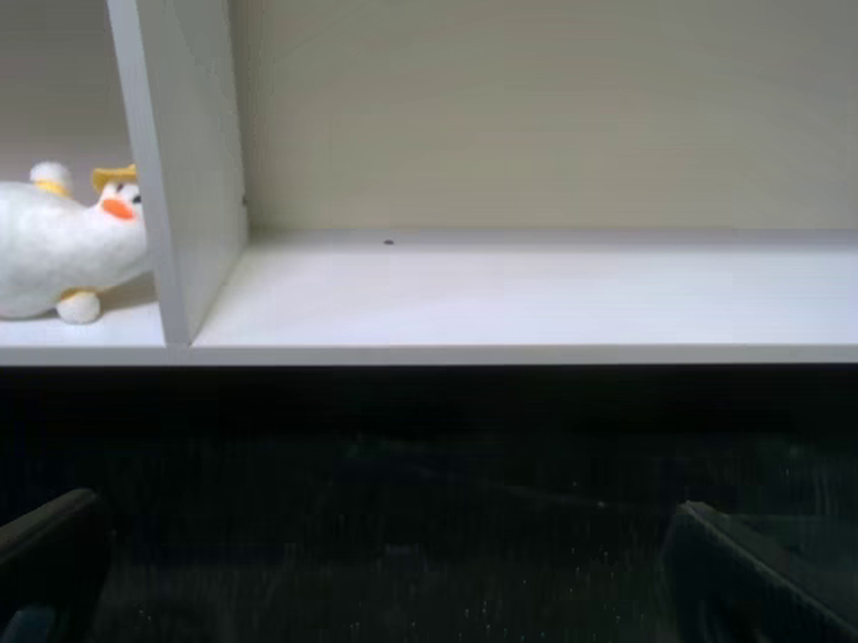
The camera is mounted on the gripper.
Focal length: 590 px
the white duck plush along-axis offset from fingertips ... 219 mm
left or right from the fingertips to the white duck plush ... left
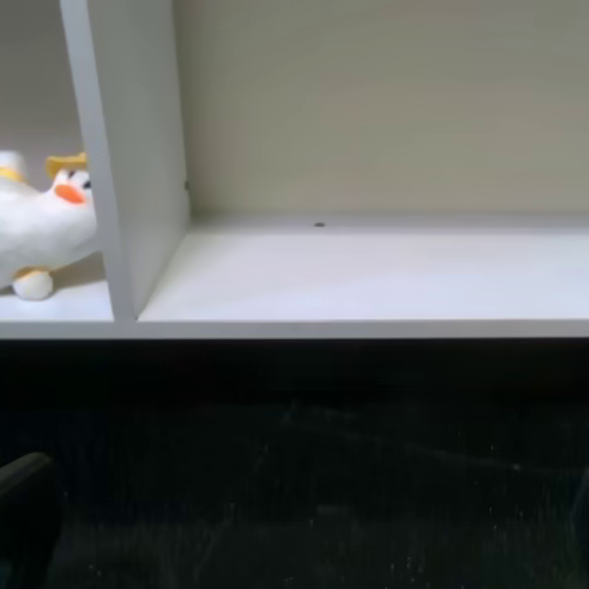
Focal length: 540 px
the white duck plush along-axis offset from fingertips ... 219 mm
left or right from the fingertips to the white duck plush ... left
